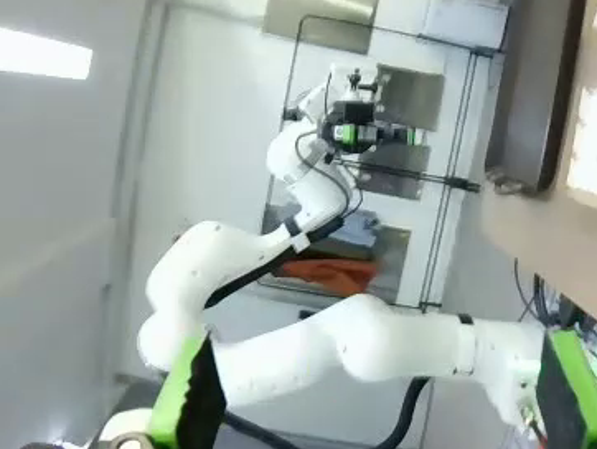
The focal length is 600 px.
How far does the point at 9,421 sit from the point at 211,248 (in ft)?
7.896

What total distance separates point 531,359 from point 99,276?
3.446m

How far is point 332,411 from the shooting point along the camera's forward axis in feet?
14.324

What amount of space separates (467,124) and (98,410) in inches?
134.82

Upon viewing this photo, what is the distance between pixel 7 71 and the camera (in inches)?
93.38

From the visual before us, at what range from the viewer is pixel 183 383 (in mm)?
117

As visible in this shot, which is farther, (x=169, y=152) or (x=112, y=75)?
(x=169, y=152)

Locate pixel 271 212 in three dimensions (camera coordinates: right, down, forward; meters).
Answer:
(-0.199, -0.087, 4.332)

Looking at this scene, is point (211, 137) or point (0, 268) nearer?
point (0, 268)

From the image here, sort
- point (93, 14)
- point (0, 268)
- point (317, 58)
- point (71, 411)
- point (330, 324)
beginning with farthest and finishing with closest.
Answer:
point (317, 58)
point (71, 411)
point (93, 14)
point (0, 268)
point (330, 324)

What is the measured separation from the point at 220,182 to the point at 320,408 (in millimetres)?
1832

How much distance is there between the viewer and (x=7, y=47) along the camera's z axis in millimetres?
2324

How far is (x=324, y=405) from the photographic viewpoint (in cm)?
436.3

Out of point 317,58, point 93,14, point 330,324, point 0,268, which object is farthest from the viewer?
point 317,58

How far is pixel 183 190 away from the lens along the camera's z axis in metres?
4.358

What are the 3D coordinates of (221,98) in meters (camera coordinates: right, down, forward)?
(-0.569, -0.909, 4.277)

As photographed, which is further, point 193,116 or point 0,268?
point 193,116

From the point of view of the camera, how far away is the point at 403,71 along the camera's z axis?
4200 millimetres

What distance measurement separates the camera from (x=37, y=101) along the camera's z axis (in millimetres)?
2702

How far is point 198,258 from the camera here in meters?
1.018

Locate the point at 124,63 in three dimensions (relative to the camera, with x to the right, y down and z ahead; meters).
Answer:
(-1.165, -1.034, 3.745)

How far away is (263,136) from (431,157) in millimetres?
1233

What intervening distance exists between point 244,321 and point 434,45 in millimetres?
2458
